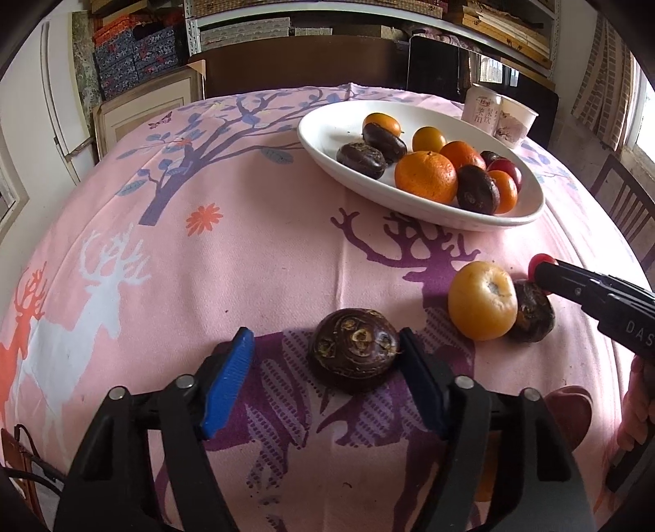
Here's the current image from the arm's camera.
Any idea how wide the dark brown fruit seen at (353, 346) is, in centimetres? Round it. 4 cm
